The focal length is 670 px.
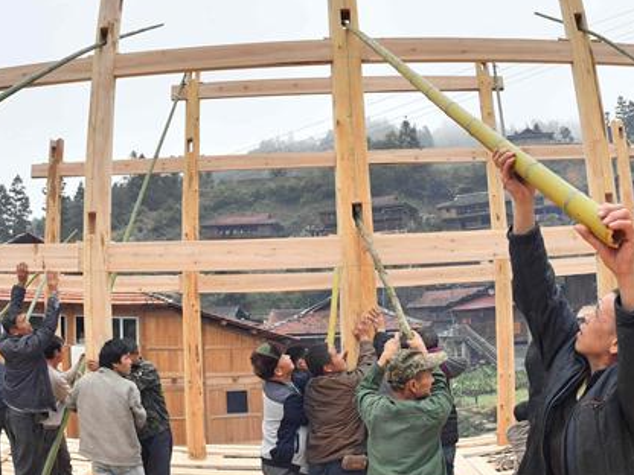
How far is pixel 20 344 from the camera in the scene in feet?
21.1

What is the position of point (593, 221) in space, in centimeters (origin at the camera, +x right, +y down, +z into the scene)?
(85, -5, 204)

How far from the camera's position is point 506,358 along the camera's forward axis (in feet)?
25.9

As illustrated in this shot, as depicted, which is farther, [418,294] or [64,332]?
[418,294]

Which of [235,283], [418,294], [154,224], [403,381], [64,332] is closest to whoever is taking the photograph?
[403,381]

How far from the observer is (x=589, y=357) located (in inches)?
104

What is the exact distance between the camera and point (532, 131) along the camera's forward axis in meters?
56.9

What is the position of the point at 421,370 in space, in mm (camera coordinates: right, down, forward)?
(621, 780, 4027)

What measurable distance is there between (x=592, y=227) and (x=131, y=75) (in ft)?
16.4

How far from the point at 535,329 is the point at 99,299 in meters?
4.10

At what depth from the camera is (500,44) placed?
20.4 ft

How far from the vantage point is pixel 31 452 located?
640 centimetres

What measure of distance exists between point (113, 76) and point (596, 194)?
4.42 m

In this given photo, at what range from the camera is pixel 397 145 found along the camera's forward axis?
58078 mm

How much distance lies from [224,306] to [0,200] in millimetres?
24827

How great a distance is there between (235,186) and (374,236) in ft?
171

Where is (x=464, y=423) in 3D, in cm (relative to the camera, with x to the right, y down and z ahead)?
(510, 639, 2359)

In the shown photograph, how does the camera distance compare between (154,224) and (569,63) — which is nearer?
(569,63)

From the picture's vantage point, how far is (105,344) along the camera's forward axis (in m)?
5.84

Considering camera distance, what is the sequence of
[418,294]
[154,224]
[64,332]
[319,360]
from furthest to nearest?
[154,224]
[418,294]
[64,332]
[319,360]

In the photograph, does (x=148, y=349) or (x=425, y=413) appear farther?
(x=148, y=349)

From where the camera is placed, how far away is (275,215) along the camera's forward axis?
49.4m

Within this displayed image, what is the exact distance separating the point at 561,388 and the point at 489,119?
7.48 metres
